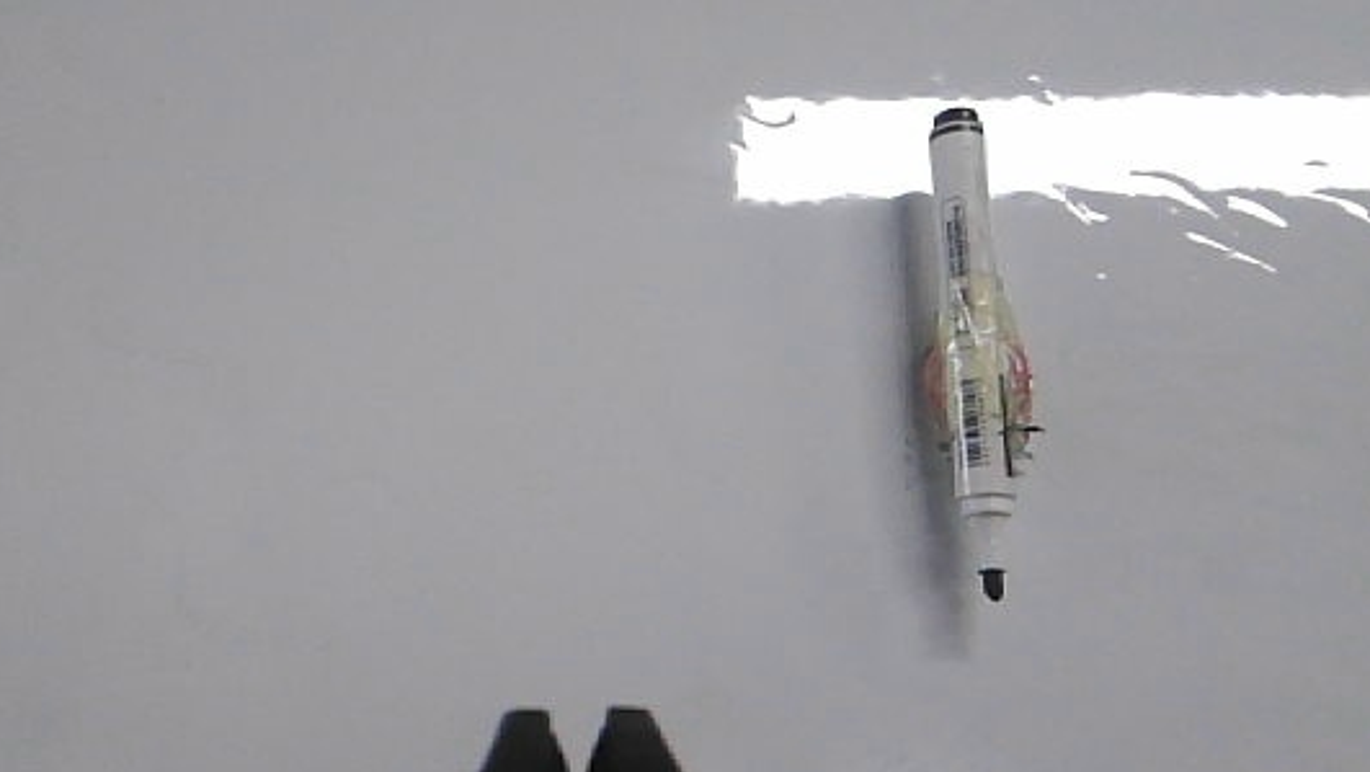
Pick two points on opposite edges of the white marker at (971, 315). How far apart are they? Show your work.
Physical span ~ 13.2 cm
Edges: (947, 112), (1003, 581)
Span in pixels = sqrt((1003 - 947)**2 + (581 - 112)**2) = 472 px
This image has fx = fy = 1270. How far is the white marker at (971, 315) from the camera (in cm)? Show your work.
Distance from the camera = focal length * physical span / span in pixels = 1270 * 13.2 / 472 = 35.5 cm
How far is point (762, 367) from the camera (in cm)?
36.1
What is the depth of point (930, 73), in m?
0.393
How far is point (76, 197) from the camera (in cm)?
37.8
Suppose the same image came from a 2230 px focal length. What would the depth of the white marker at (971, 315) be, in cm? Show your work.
Distance from the camera = focal length * physical span / span in pixels = 2230 * 13.2 / 472 = 62.4 cm
